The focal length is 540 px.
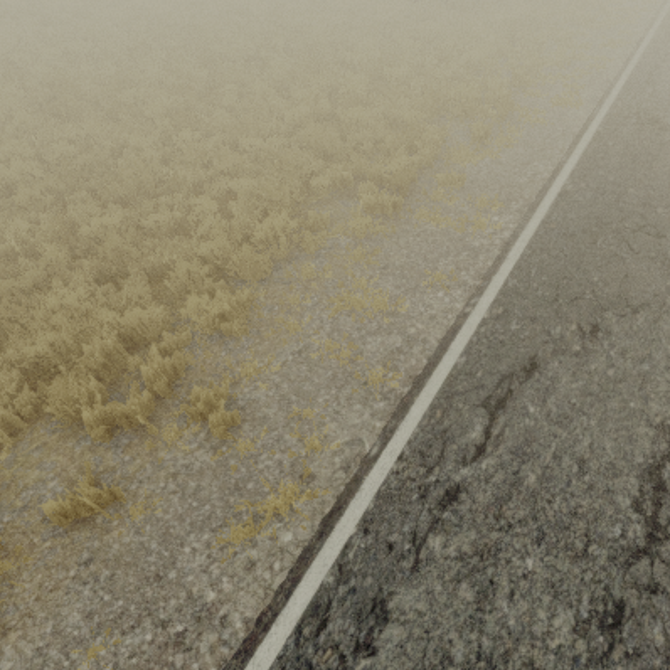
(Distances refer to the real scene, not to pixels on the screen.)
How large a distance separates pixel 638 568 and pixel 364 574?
2332 millimetres

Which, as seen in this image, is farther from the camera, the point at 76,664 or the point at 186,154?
the point at 186,154

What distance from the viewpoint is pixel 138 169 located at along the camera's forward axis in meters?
10.0

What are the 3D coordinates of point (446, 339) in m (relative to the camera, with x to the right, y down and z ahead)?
(1.45, 0.05, 6.70)

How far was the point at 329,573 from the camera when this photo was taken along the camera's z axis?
4780mm

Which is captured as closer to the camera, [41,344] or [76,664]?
[76,664]

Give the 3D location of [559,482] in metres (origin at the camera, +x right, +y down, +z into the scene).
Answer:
(2.18, 1.42, 5.00)

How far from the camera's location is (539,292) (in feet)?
23.0

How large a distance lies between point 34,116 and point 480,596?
13.1m

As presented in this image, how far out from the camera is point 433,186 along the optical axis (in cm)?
958

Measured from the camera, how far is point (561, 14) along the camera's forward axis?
16.0 m

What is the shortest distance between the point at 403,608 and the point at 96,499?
121 inches

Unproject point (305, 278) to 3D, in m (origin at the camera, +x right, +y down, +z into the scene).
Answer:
(-0.38, -0.83, 7.94)

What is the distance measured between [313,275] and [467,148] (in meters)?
4.63

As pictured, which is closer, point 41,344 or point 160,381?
point 160,381

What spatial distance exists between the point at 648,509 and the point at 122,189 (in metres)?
9.16

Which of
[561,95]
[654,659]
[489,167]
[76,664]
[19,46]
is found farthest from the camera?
[19,46]

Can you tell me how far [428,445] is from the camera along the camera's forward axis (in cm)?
554

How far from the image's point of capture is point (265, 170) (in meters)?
10.5

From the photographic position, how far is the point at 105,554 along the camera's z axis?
210 inches

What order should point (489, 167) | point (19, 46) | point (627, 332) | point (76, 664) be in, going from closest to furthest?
point (76, 664) → point (627, 332) → point (489, 167) → point (19, 46)

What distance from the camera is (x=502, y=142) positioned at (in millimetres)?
10429

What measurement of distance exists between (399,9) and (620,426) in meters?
17.2
